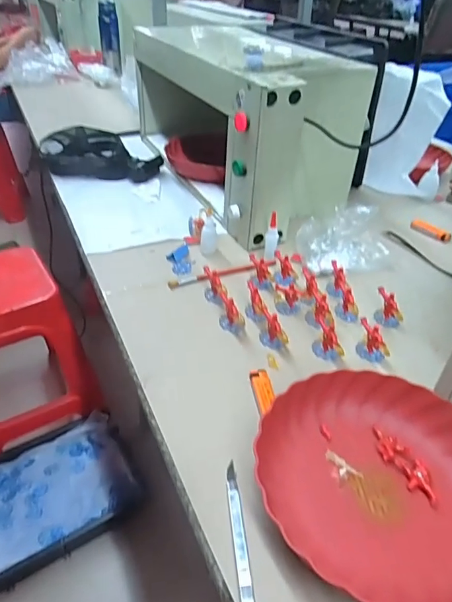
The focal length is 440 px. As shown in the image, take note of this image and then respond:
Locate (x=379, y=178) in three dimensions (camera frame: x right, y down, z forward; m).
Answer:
(0.358, -0.286, 1.027)

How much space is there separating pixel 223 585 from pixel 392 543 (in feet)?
0.540

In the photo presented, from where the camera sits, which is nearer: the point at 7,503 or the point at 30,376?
the point at 7,503

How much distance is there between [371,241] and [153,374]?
0.491 m

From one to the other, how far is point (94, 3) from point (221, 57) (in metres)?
1.551

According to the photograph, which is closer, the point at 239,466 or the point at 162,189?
the point at 239,466

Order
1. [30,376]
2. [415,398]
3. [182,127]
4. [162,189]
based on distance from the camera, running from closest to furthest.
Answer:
[415,398] → [162,189] → [182,127] → [30,376]

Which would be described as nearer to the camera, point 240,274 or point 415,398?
point 415,398

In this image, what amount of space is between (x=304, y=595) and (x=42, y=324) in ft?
3.124

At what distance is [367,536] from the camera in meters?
0.416

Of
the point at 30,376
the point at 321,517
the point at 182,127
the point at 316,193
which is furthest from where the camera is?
the point at 30,376

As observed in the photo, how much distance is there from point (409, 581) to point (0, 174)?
2448 millimetres

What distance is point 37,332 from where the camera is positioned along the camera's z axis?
1147mm

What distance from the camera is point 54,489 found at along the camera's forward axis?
1.135 meters

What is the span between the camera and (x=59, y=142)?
3.663ft

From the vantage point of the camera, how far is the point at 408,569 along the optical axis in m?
0.399

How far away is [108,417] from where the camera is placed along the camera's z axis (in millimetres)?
1255

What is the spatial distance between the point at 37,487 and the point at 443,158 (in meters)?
1.391

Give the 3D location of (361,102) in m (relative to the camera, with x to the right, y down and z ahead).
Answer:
(0.261, -0.384, 0.852)

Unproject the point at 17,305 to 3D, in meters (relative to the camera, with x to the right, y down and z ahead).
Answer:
(-0.510, 0.011, 1.078)

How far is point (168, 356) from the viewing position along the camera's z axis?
26.52 inches

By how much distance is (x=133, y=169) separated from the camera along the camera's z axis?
1045 mm

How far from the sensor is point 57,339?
3.852ft
